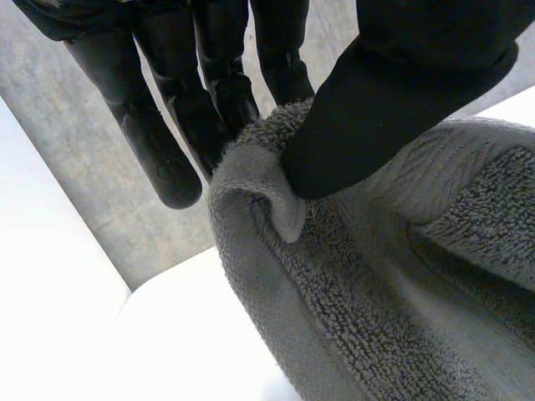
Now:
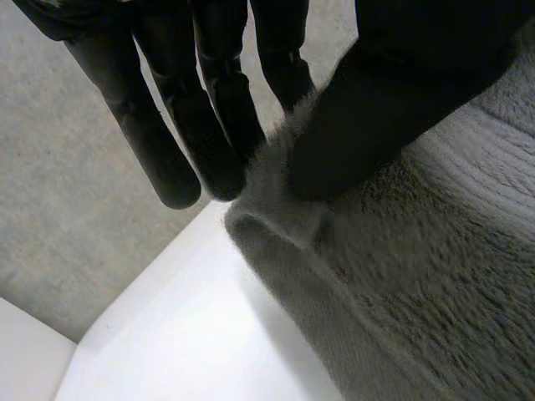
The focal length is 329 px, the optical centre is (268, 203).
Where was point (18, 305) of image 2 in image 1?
[102, 247]
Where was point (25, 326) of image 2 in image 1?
[104, 265]
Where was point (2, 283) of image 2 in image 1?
[98, 228]
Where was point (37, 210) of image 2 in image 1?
[139, 184]
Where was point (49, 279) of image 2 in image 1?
[129, 236]
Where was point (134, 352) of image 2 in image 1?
[183, 318]
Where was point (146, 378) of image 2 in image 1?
[192, 340]
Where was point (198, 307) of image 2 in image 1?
[239, 305]
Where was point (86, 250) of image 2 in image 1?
[162, 224]
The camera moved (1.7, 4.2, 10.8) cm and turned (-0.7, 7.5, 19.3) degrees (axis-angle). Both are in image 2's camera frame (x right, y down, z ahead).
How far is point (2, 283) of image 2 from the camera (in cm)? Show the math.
In image 1: (98, 228)
Lens distortion: small
Corrected for the turn = (98, 228) rotated by (0.7, -7.5, -19.3) degrees = (60, 292)
Parallax in x = 60 − 2 = 58 px
Pixels from centre = 60 − 268 = -208 px
Depth = (focal length × move right − pixels from centre × move ahead) / parallax = (329 × 1.7 − (-208) × 10.8) / 58 = (559.3 − (-2246.4)) / 58 = 2805.7 / 58 = 48.4 cm
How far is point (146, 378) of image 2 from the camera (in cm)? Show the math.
In image 1: (192, 340)
Lens distortion: small
Corrected for the turn = (192, 340) rotated by (0.7, -7.5, -19.3) degrees = (197, 364)
Parallax in x = 197 − 146 = 51 px
Pixels from centre = 197 − 268 = -71 px
Depth = (focal length × move right − pixels from centre × move ahead) / parallax = (329 × 1.7 − (-71) × 10.8) / 51 = (559.3 − (-766.8)) / 51 = 1326.1 / 51 = 26.0 cm
